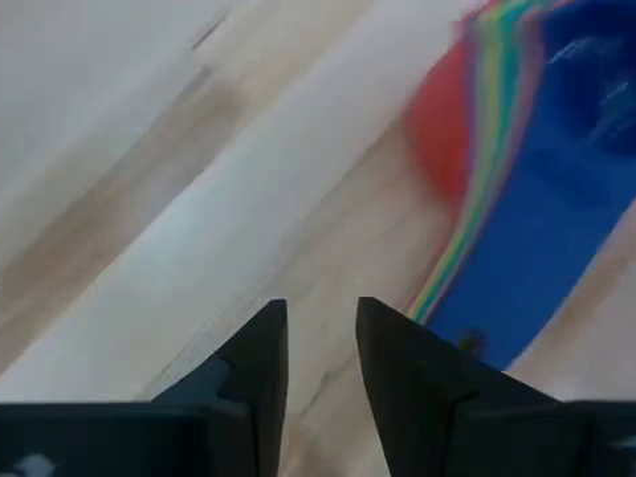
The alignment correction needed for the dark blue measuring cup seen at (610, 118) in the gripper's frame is 8.5 centimetres right and 4.7 centimetres up.
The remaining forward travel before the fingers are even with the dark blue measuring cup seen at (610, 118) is 3.1 centimetres.
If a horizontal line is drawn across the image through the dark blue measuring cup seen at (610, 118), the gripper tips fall below it.
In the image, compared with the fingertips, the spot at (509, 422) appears lower.
